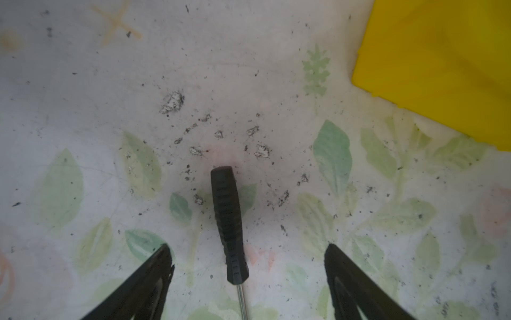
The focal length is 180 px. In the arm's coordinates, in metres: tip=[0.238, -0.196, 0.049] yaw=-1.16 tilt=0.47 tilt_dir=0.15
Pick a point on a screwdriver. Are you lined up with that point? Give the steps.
Screwdriver: pixel (228, 221)
Spot straight below the gripper: (243, 237)
Error right in the picture ≈ -0.009 m
Error up in the picture ≈ 0.012 m
Picture right, in the arm's axes = (cos(yaw), sin(yaw)) = (cos(-1.16), sin(-1.16)) = (0.399, -0.917)
Picture up, in the arm's axes = (-sin(yaw), cos(yaw)) = (0.917, 0.399)
Move = error right × picture right + error up × picture up = -0.009 × (0.399, -0.917) + 0.012 × (0.917, 0.399) = (0.007, 0.013) m
Goal = tip + move = (0.238, -0.196) + (0.007, 0.013) = (0.245, -0.183) m
Distance to move = √(0.007² + 0.013²) = 0.015 m
Lined up (within 0.02 m)? 0.015 < 0.02, so yes
